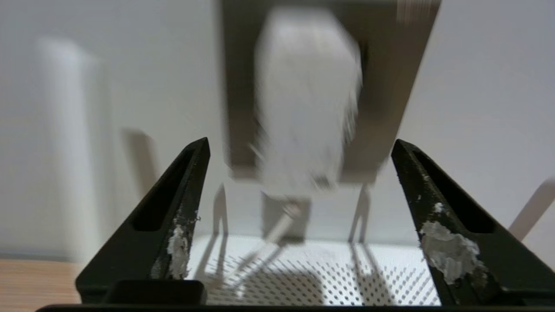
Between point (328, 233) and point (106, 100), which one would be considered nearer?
point (106, 100)

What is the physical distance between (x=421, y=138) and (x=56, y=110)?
0.21 meters

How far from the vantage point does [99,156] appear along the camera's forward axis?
0.570ft

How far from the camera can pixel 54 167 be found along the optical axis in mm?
180

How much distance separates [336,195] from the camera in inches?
7.47

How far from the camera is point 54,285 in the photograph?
0.762ft

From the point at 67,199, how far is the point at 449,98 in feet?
0.81

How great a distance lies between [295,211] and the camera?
0.20 meters

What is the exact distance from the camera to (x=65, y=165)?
0.586ft

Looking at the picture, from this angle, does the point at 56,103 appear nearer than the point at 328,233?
Yes

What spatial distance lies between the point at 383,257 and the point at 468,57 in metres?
0.15

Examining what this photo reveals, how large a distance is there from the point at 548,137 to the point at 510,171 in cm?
2.6

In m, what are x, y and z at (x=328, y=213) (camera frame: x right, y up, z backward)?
(0.036, -0.037, -0.199)

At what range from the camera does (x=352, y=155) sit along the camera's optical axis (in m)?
0.16

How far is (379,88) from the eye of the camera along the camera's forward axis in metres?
0.14

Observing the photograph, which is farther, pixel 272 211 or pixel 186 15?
pixel 272 211

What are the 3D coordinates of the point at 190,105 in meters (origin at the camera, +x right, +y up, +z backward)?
(-0.047, 0.030, -0.153)
